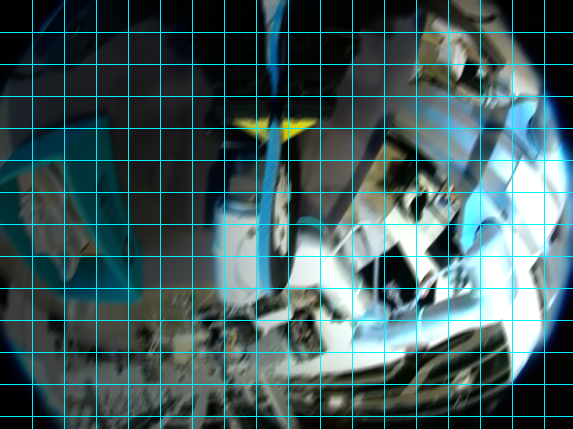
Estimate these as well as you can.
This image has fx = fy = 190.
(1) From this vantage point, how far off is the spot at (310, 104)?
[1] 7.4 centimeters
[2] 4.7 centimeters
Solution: 1
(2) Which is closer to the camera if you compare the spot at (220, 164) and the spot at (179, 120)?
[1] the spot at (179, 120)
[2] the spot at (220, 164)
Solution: 1
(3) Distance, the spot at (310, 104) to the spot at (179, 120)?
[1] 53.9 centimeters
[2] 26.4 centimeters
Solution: 2
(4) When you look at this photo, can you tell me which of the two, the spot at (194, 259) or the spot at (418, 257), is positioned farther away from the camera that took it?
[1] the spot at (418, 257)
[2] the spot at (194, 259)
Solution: 1
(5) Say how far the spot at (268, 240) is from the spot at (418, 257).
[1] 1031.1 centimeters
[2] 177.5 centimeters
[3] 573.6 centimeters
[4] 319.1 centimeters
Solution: 4
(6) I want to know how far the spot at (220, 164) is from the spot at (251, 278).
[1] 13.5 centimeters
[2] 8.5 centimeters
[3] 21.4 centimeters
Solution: 3
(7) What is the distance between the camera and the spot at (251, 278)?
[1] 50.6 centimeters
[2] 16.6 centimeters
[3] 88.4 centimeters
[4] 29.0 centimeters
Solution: 4
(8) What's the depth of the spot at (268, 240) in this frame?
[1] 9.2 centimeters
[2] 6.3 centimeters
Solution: 1
